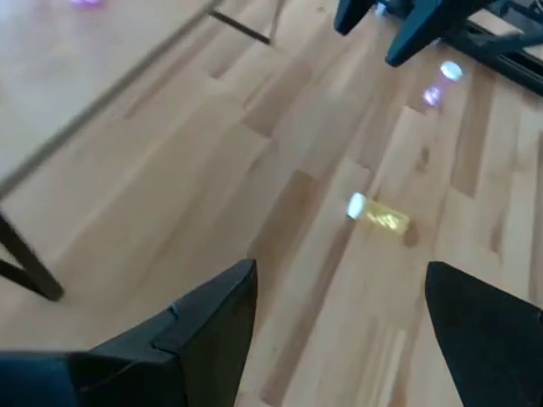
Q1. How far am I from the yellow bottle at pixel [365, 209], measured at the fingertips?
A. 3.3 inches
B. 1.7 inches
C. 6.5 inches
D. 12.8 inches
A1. D. 12.8 inches

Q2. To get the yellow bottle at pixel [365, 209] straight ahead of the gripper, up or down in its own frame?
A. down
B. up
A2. A. down

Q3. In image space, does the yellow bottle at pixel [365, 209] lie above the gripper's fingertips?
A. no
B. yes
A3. B. yes

